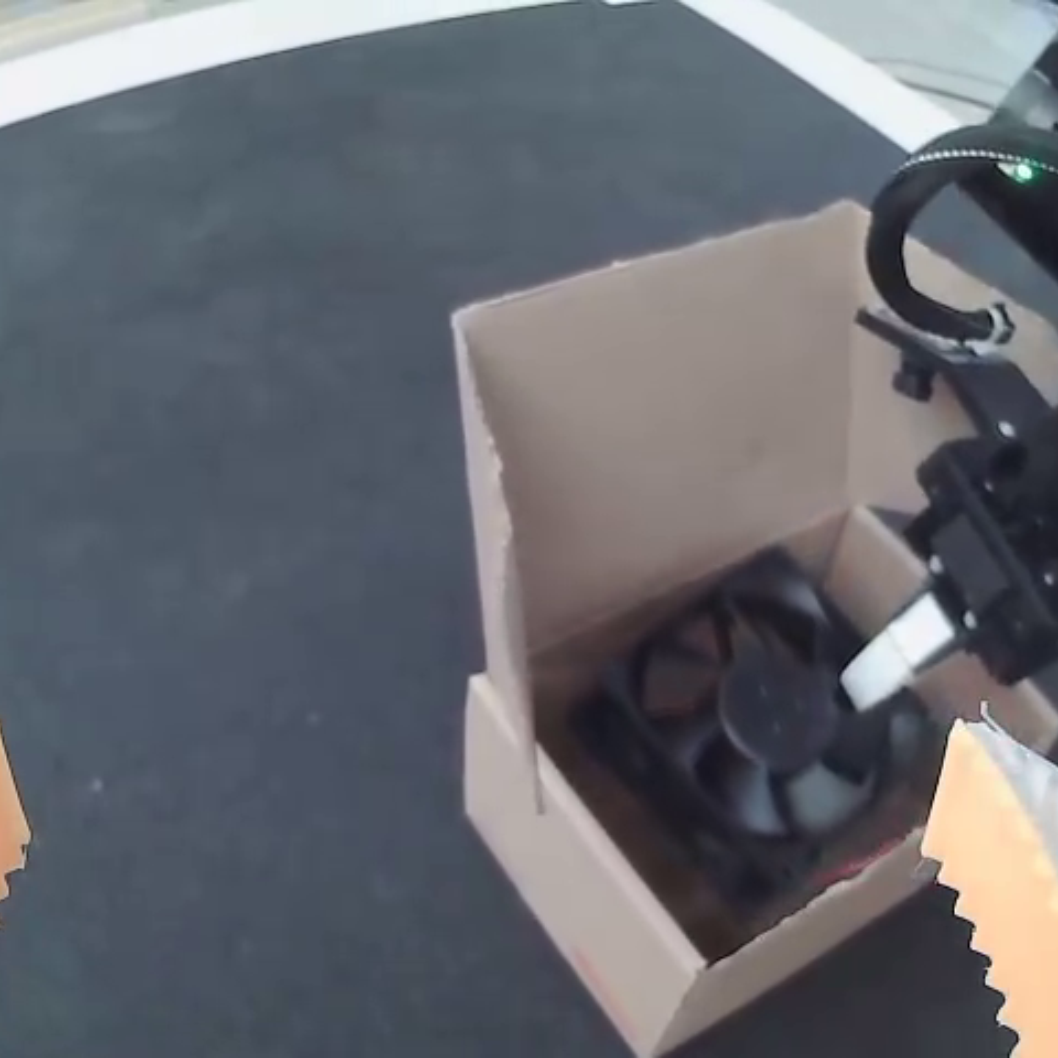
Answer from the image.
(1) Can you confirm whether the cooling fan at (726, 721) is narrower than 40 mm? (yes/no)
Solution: No
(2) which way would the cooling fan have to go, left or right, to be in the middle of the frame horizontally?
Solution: Left
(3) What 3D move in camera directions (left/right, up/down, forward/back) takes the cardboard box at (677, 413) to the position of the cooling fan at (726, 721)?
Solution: 14 mm to the right / 98 mm down / 11 mm back
